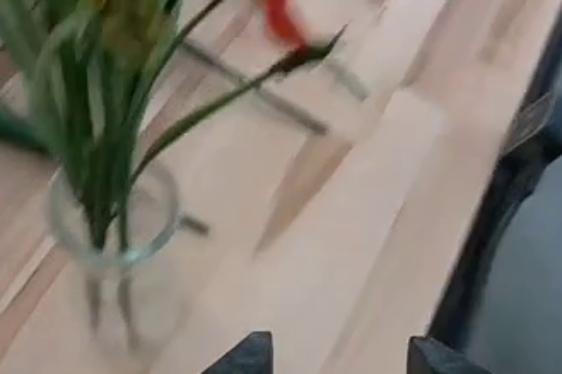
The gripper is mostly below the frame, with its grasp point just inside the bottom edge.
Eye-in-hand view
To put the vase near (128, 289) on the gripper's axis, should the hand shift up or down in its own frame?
Down.
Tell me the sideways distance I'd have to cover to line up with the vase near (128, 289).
Left by 4.4 inches.
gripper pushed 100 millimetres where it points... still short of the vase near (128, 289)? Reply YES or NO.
YES.
